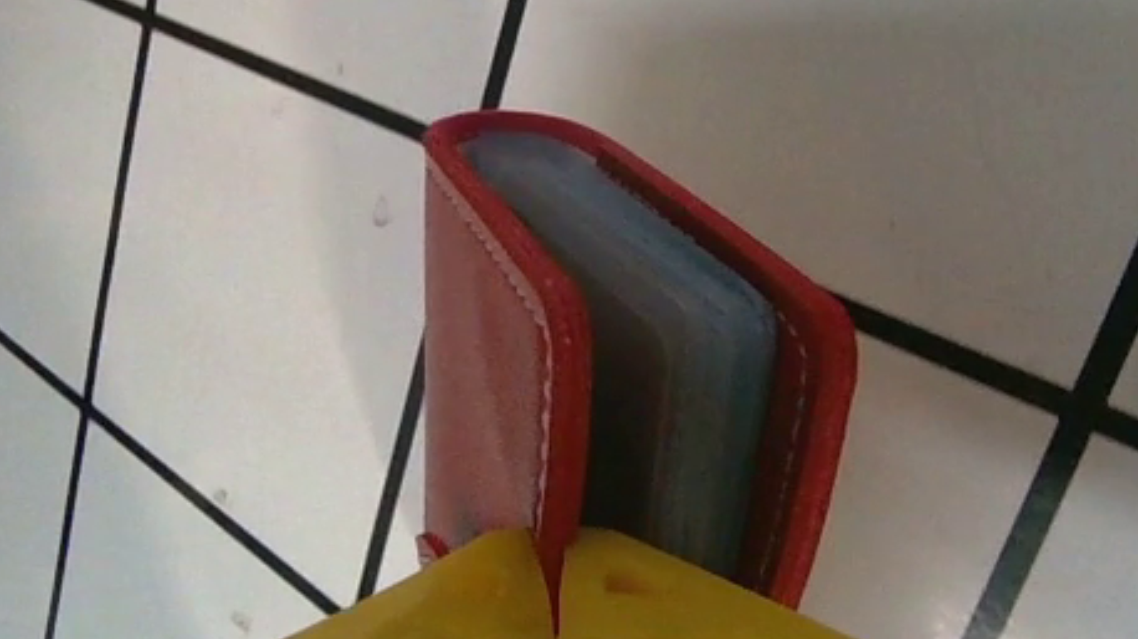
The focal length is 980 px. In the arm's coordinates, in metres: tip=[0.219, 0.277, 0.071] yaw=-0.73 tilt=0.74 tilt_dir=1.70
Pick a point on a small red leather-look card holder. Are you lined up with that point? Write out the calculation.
Small red leather-look card holder: pixel (508, 314)
Where the gripper would land, going straight down: (787, 456)
Gap right in the picture ≈ -0.002 m
Gap up in the picture ≈ 0.026 m
Picture right, in the arm's axes = (cos(yaw), sin(yaw)) = (cos(-0.73), sin(-0.73)) = (0.745, -0.667)
Picture up, in the arm's axes = (-sin(yaw), cos(yaw)) = (0.667, 0.745)
Move = gap right × picture right + gap up × picture up = -0.002 × (0.745, -0.667) + 0.026 × (0.667, 0.745) = (0.016, 0.021) m
New position = tip + move = (0.219, 0.277) + (0.016, 0.021) = (0.235, 0.298) m
Length of the move = √(0.016² + 0.021²) = 0.026 m
Lined up (within 0.02 m)? 0.026 ≥ 0.02, so no
